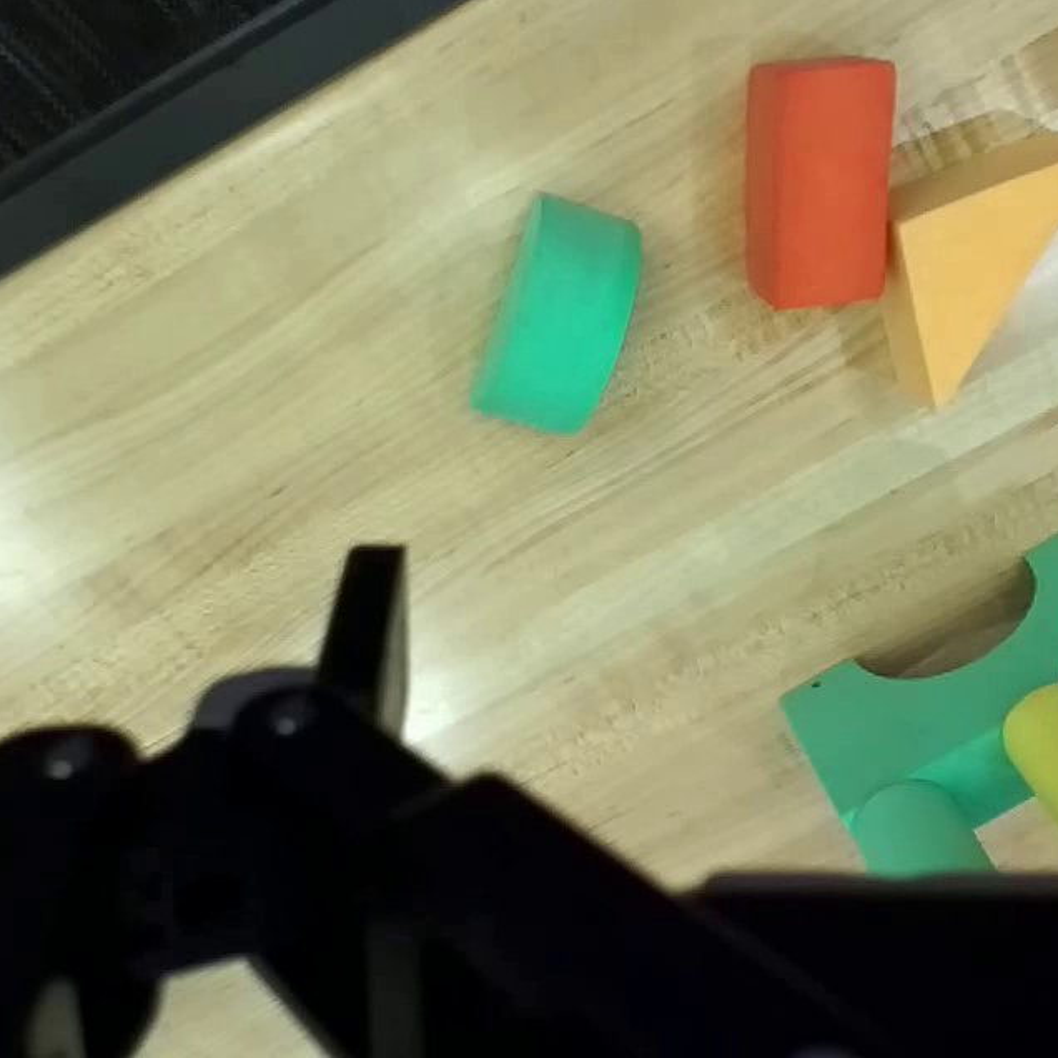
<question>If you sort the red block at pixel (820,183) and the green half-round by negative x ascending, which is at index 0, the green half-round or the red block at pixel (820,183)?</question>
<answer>The red block.</answer>
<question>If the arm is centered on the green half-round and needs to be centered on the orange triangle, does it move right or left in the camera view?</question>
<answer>Right.</answer>
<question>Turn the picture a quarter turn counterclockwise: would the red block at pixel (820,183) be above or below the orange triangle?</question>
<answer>Below.</answer>
